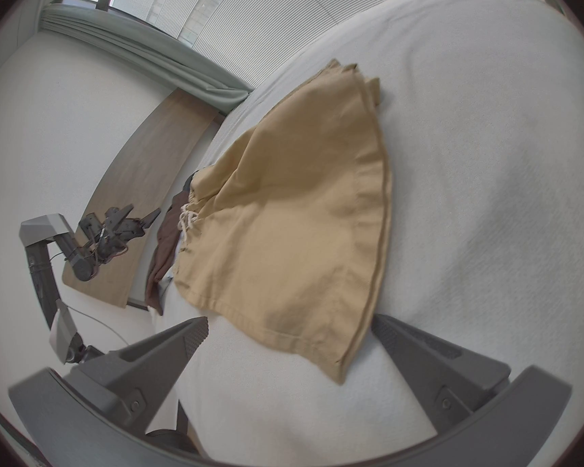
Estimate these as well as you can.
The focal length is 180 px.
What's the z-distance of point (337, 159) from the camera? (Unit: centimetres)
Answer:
around 12.4 cm
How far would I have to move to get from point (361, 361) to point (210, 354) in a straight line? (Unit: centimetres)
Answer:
around 17.1 cm
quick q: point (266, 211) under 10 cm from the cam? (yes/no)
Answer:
no
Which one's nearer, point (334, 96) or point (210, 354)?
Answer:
point (334, 96)
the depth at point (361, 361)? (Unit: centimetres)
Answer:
around 7.6 cm
